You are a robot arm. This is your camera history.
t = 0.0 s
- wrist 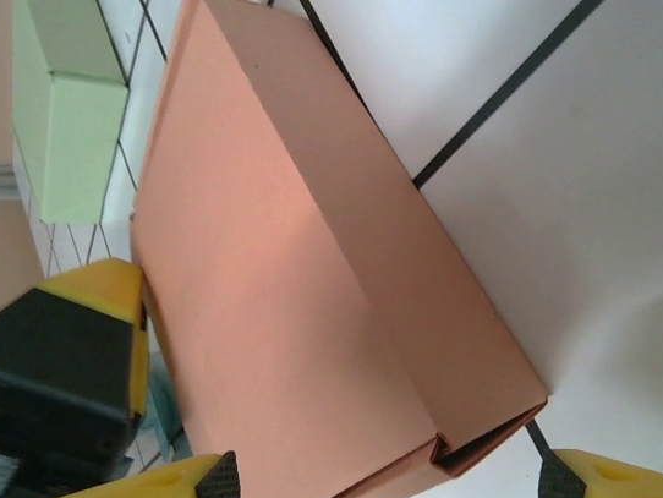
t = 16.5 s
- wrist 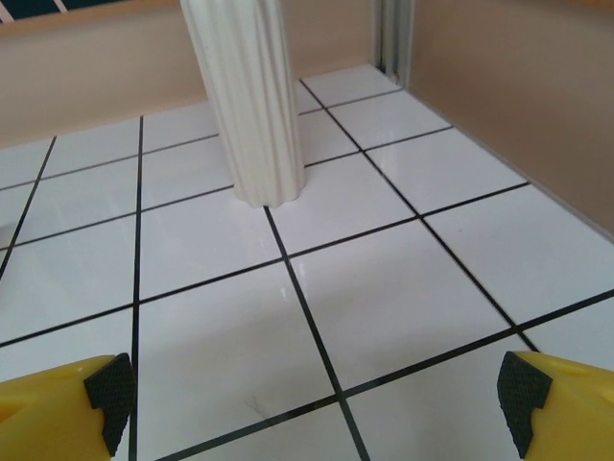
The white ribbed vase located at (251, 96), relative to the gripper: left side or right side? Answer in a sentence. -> The side of the gripper that the white ribbed vase located at (251, 96) is on is the left.
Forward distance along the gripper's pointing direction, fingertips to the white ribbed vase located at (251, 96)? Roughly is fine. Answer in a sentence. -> The remaining forward travel before the fingers are even with the white ribbed vase located at (251, 96) is 180 millimetres.
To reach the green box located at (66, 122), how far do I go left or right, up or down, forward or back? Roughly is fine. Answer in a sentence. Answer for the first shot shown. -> In gripper coordinates, the offset from the fingertips to the green box located at (66, 122) is 200 millimetres to the left, 37 millimetres up and 253 millimetres forward.
